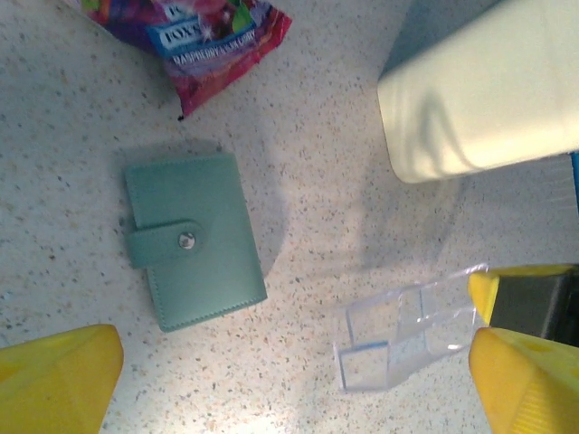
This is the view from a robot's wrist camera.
Which one's nearer, the surface at (464, 46) or the surface at (182, 251)? Answer in a sentence.
Answer:
Looking at the surface at (464, 46) and the surface at (182, 251), what sits nearer the lens is the surface at (182, 251).
What depth would a depth sensor at the camera report for the surface at (293, 59), in inches? Answer in a sentence.
Answer:
The range from the camera to the surface at (293, 59) is 12 inches.
Depth to the surface at (424, 325), please. [inches] Answer in a sentence.
Answer:
Along the camera's viewing axis, the surface at (424, 325) is 14 inches out.
How far is the surface at (134, 186) from me, looking through this camera, in inches? Answer in a sentence.
Answer:
The camera depth at the surface at (134, 186) is 8 inches.
